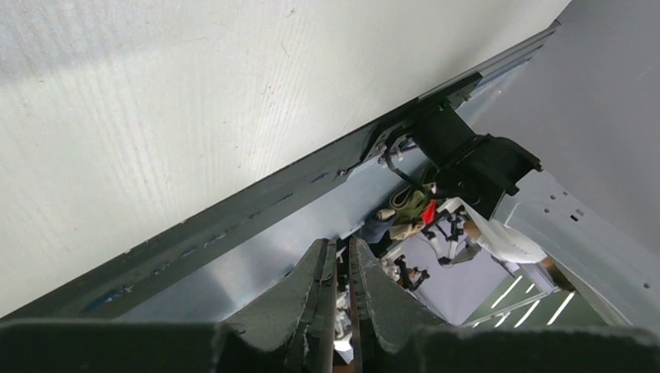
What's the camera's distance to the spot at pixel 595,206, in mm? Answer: Close to 718 millimetres.
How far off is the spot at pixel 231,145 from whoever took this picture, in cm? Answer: I'd say 28.2 centimetres.
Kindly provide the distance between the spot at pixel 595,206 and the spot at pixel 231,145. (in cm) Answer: Around 68.4 centimetres, point to point.
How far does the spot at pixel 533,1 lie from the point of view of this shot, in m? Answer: Close to 0.457 metres.
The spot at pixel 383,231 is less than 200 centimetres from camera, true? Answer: Yes.
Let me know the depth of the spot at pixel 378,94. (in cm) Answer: 38.1 centimetres from the camera.
